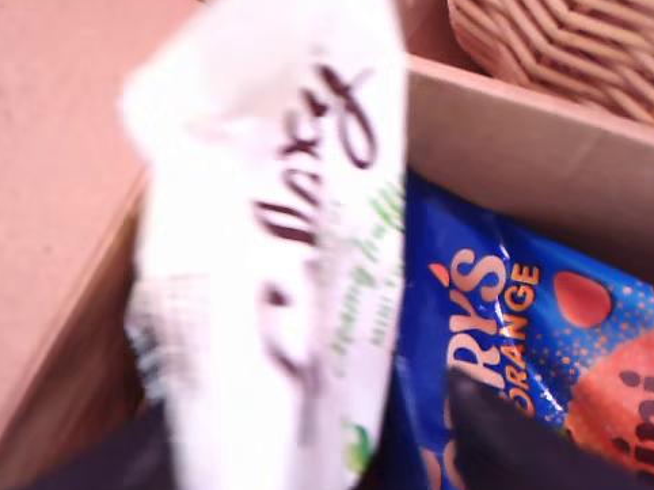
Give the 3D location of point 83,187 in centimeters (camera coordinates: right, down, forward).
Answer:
(-5.3, -1.2, 13.2)

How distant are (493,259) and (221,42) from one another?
0.367ft

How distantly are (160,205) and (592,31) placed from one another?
4.93 inches

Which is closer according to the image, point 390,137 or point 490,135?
point 390,137

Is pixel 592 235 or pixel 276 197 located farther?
pixel 592 235

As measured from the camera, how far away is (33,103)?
132mm

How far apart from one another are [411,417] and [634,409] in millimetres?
56

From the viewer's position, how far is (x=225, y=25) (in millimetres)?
90

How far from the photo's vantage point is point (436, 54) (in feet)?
0.748

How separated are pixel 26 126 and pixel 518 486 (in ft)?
0.388

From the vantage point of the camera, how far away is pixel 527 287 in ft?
0.564

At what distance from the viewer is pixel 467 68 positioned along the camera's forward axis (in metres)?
0.220

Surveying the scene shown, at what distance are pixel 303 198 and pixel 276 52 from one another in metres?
0.022

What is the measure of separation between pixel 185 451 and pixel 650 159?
4.87 inches

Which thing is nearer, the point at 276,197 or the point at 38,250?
the point at 276,197

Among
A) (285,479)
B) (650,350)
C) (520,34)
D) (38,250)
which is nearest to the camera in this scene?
(285,479)

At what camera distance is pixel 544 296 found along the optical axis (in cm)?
16.9

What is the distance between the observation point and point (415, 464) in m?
0.145

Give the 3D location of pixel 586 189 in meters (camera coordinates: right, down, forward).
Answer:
(0.067, -0.014, 0.163)

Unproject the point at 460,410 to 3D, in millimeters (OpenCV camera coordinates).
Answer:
(25, 31, 117)

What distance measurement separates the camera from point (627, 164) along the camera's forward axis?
0.494 feet

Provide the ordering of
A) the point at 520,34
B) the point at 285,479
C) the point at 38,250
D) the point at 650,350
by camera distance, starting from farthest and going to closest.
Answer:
the point at 520,34
the point at 650,350
the point at 38,250
the point at 285,479

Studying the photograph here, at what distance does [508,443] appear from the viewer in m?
0.097
